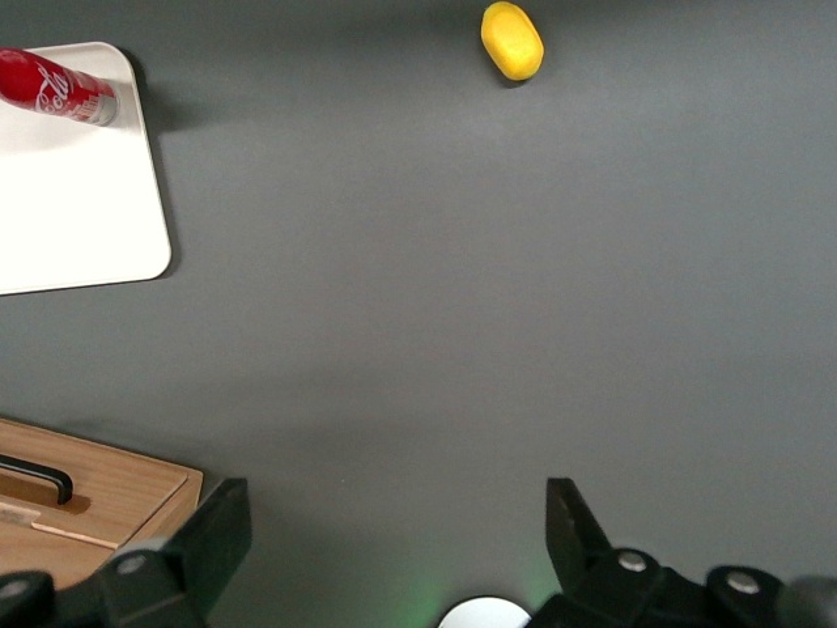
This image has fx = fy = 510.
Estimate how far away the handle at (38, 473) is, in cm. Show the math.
Physical span ≈ 7.5 cm
Edge pixels: (11, 457), (71, 494)
Apparent span = sqrt((71 - 11)^2 + (494 - 457)^2) = 70 px
Distance = focal length * physical span / apparent span = 510 * 7.5 / 70 = 54.6 cm
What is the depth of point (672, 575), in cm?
9.7
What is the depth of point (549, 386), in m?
0.65
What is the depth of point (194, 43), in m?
0.57
